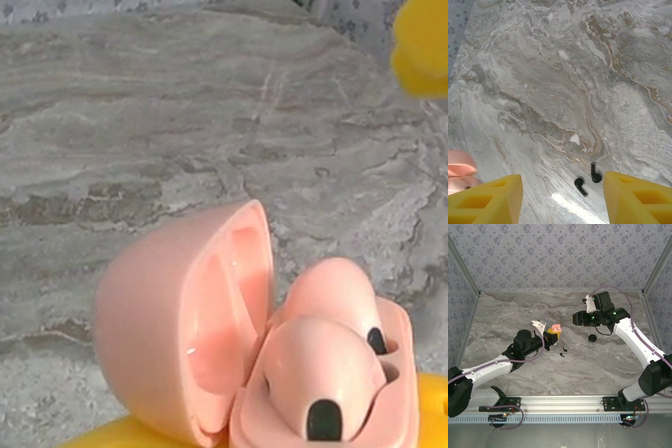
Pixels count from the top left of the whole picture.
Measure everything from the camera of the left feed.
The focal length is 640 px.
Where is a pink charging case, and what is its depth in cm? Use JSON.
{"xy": [318, 440], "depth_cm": 6.2}
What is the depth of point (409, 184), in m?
0.552
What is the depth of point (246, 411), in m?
0.065
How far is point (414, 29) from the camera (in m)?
0.147
